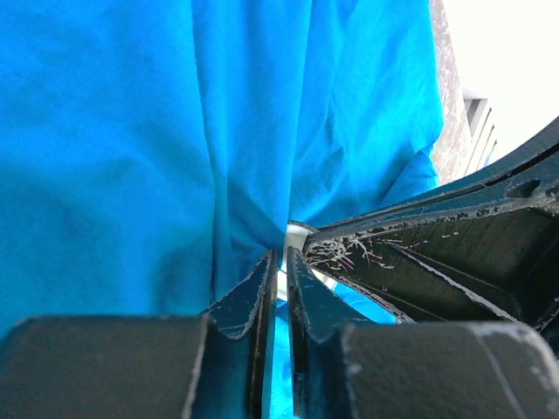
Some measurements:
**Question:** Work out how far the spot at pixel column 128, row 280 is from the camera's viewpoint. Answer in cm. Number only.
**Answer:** 11.4

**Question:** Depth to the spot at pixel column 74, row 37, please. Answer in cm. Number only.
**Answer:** 9.5

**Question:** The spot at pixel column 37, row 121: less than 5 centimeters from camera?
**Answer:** nope

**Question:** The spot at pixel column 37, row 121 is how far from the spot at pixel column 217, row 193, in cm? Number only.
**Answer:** 5.9

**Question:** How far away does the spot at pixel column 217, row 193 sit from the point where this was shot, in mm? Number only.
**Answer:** 129

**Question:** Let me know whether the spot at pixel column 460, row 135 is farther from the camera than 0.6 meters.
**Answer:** nope

